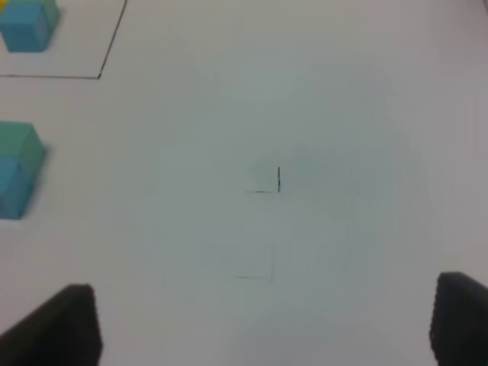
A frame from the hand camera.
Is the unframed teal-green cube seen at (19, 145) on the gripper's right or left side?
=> left
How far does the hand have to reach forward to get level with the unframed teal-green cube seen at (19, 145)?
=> 29.7 cm
